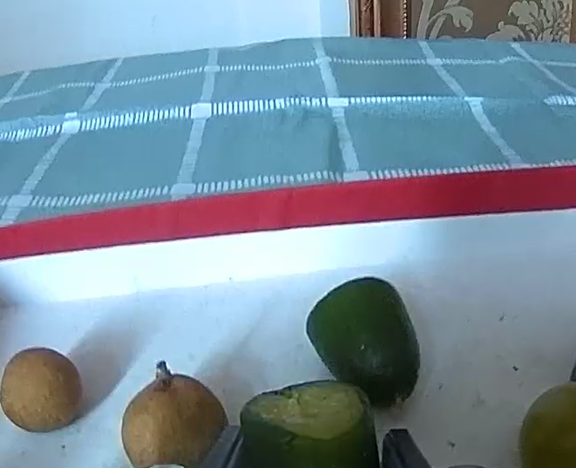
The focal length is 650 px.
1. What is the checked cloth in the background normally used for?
Covering a table
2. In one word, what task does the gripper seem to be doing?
Picking
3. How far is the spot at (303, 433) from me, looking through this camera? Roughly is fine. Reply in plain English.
The range from the camera to the spot at (303, 433) is 13 centimeters.
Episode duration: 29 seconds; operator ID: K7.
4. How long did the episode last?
29 seconds
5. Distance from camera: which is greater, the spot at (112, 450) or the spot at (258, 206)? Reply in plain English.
Comparing the spot at (112, 450) with the spot at (258, 206), the object at greater depth is the spot at (258, 206).
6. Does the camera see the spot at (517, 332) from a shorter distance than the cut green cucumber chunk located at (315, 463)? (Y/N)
N
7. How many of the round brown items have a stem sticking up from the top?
One
